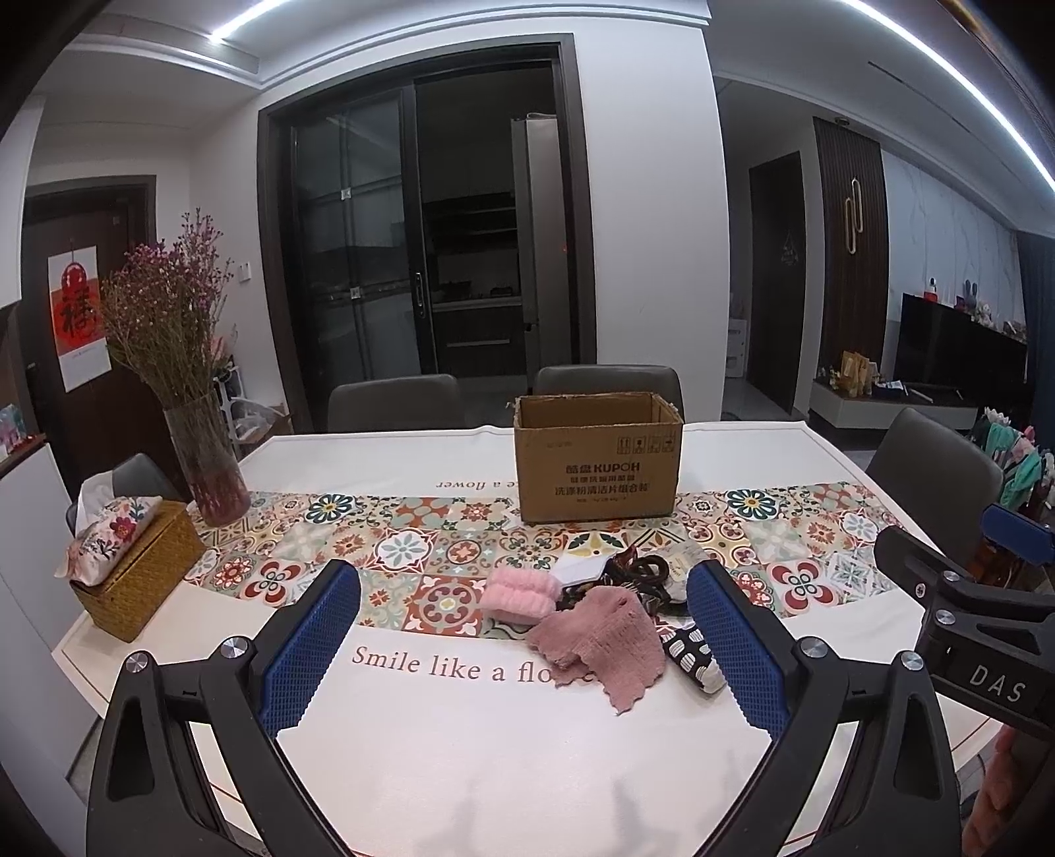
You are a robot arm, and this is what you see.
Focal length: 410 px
Question: Do you know how wide the brown cardboard box seen at x=602, y=456 is?
Answer: Around 227 mm across.

Question: How far is the dusty-pink fuzzy cloth seen at x=606, y=635 located from the pink fuzzy cloth seen at x=518, y=596?
Answer: Approximately 101 mm.

Question: Depth check: which is nearer the camera, the pink fuzzy cloth seen at x=518, y=596 or the dusty-pink fuzzy cloth seen at x=606, y=635?
Answer: The dusty-pink fuzzy cloth is nearer the lens.

